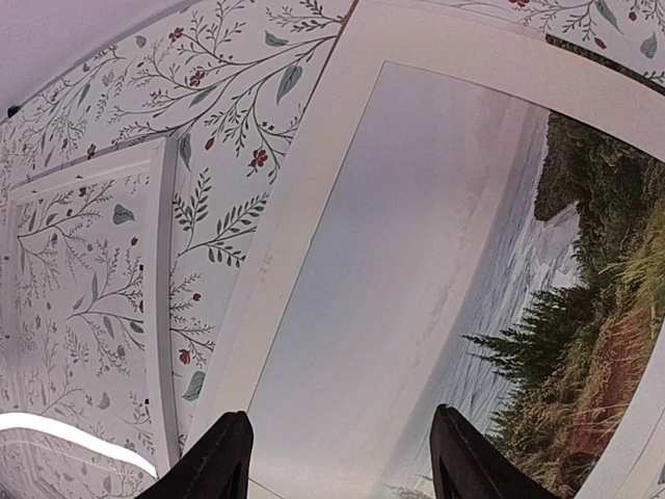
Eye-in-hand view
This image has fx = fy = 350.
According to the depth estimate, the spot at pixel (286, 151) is 23 centimetres from the camera.
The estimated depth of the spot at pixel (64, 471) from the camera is 29 centimetres.
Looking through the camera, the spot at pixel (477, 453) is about 7 centimetres away.
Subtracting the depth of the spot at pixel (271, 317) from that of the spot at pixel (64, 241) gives 8 centimetres.
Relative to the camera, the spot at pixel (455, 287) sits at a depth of 19 centimetres.
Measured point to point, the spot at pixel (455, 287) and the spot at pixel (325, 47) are 18 centimetres apart.
